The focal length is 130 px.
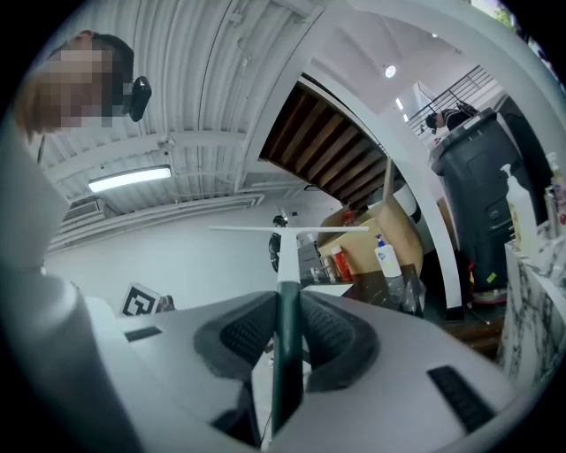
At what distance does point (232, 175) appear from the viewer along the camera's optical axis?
2363 millimetres

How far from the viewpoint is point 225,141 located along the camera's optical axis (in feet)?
4.930

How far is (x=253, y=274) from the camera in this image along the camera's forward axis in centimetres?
258.2

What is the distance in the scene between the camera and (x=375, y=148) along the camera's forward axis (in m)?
1.663

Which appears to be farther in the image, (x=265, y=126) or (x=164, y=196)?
(x=164, y=196)

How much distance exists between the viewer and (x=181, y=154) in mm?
1506

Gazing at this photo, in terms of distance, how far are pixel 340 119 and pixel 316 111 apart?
1.118ft

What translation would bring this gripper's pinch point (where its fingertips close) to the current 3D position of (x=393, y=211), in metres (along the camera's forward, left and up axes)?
(0.552, -0.633, 0.129)

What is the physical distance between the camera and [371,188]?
7.630ft

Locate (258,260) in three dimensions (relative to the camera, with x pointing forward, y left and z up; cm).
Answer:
(275.7, 58.2, -76.0)

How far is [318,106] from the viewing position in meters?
1.352

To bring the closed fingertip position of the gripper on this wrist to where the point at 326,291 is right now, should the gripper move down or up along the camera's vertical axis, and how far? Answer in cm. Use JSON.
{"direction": "down", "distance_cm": 39.4}

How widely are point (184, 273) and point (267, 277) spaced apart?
163.0 centimetres

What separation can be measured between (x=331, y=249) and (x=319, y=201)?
144.49 inches

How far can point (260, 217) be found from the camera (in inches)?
126.33

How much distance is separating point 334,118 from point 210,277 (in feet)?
10.722

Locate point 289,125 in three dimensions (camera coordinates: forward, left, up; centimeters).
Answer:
(160.2, -4.9, 138.4)

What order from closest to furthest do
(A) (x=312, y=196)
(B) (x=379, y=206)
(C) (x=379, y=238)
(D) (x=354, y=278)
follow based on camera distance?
1. (C) (x=379, y=238)
2. (D) (x=354, y=278)
3. (B) (x=379, y=206)
4. (A) (x=312, y=196)

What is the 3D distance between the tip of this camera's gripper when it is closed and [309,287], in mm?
986

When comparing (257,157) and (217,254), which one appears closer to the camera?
(257,157)

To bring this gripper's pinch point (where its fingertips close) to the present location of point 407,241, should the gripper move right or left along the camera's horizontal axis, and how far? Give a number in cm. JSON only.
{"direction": "right", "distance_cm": 65.4}

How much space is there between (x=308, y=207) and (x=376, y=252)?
3.598m

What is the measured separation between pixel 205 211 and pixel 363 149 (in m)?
3.062

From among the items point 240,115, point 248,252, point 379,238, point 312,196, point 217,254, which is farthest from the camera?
point 312,196

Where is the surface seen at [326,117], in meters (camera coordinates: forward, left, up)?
(1.459, -0.543, 1.438)

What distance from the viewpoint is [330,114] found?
142.9 centimetres

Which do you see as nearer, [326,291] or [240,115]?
[326,291]
